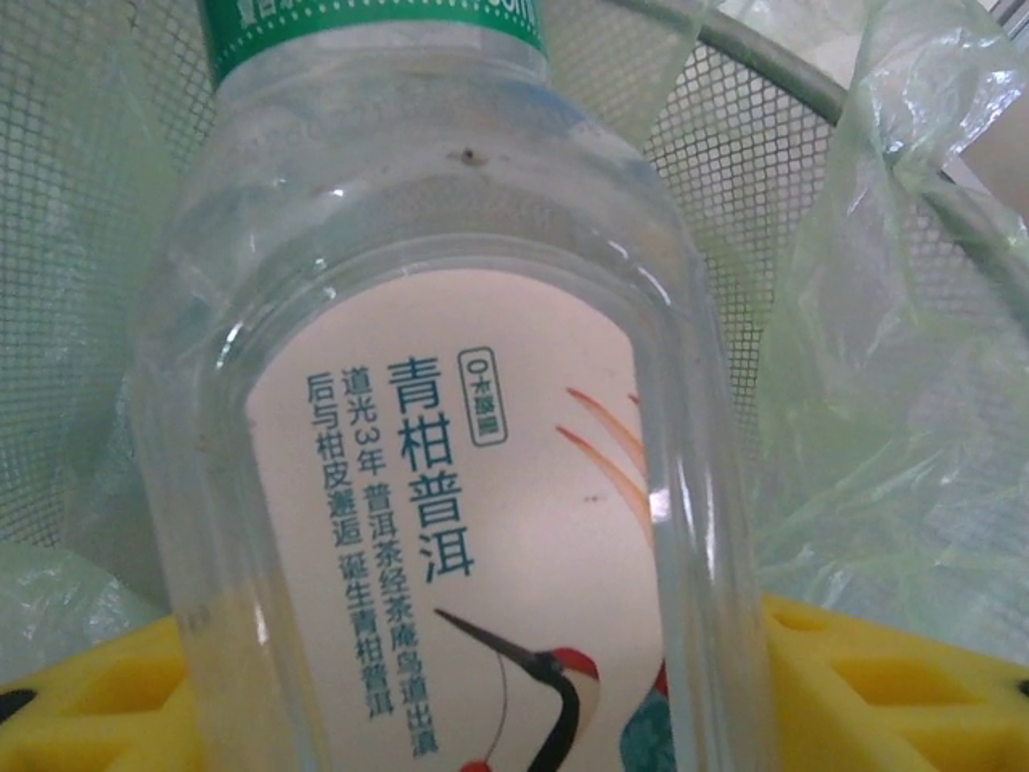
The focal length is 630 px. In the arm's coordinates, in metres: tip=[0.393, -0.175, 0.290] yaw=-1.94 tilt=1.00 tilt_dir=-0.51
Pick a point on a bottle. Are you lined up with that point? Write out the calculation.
Bottle: pixel (430, 414)
Spot straight below the gripper: (525, 620)
Gap right in the image ≈ -0.018 m
Gap up in the image ≈ 0.008 m
Image right, in the arm's axes = (cos(yaw), sin(yaw)) = (cos(-1.94), sin(-1.94)) = (-0.361, -0.933)
Image up, in the arm's axes = (-sin(yaw), cos(yaw)) = (0.933, -0.361)
Move = gap right × image right + gap up × image up = -0.018 × (-0.361, -0.933) + 0.008 × (0.933, -0.361) = (0.014, 0.014) m
Goal = tip + move = (0.393, -0.175) + (0.014, 0.014) = (0.407, -0.161) m
Distance to move = √(0.014² + 0.014²) = 0.01980 m
Lined up (within 0.02 m)? 0.01980 < 0.02, so yes
